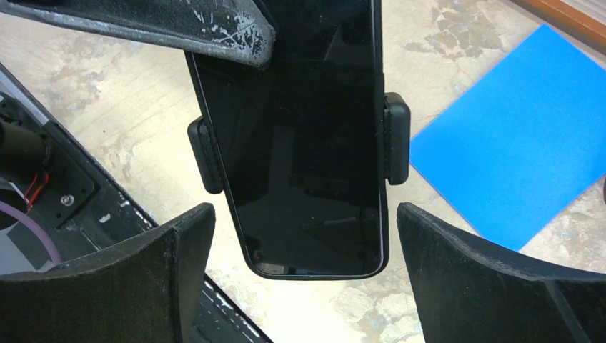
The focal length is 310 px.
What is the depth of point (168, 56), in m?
0.418
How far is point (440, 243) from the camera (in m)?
0.102
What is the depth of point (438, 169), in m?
0.348
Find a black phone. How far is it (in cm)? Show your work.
Pixel: (289, 125)
Edge pixels: (192, 142), (384, 137)
Span in the image = sqrt((384 - 192)**2 + (142 - 137)**2) = 192 px
Actual span ~ 8.2 cm
Depth = focal length * actual span / span in the image = 310 * 8.2 / 192 = 13.2 cm
